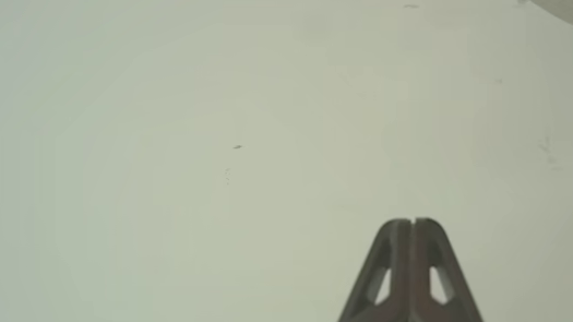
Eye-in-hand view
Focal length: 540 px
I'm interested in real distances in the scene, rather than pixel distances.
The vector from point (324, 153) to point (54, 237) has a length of 35.8 centimeters.
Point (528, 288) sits 68.4 centimeters from the camera.
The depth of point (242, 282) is 73.9 centimeters.
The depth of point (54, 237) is 74.5 centimeters.
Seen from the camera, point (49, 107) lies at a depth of 68.7 centimeters.
